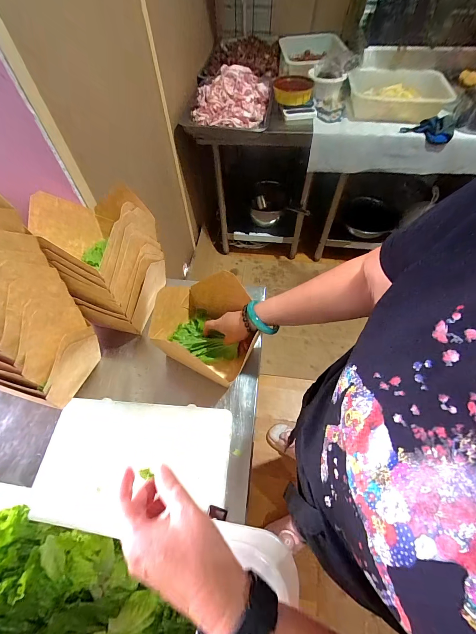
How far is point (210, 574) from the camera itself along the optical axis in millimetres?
193

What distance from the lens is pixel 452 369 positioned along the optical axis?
198 millimetres

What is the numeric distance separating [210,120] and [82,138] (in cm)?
50.0

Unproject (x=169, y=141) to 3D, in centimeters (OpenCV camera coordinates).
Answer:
(-27.4, -69.7, 110.4)

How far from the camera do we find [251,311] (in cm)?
49.2

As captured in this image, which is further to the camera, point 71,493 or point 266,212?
point 266,212

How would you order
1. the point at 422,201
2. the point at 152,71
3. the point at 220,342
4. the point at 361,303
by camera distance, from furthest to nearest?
the point at 422,201 > the point at 152,71 > the point at 220,342 > the point at 361,303

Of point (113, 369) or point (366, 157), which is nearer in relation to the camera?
point (113, 369)

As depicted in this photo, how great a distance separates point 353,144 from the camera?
1.060 meters

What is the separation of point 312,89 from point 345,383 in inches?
51.89

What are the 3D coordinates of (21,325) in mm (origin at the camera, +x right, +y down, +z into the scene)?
(-305, 12, 392)

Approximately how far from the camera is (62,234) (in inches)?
21.30

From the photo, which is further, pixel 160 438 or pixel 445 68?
pixel 445 68

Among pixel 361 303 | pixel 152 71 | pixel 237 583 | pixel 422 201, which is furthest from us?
pixel 422 201

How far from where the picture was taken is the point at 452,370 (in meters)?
0.197

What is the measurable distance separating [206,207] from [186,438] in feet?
4.731

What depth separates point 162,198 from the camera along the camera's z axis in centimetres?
131.7

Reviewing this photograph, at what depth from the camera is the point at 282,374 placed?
1.398 m

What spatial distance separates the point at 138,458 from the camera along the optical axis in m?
0.477

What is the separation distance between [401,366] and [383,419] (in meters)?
0.045

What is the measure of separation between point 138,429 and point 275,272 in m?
1.382

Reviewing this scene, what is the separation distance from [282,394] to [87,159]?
1348mm

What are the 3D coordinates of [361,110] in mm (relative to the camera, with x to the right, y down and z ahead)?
(476, -796, 1072)
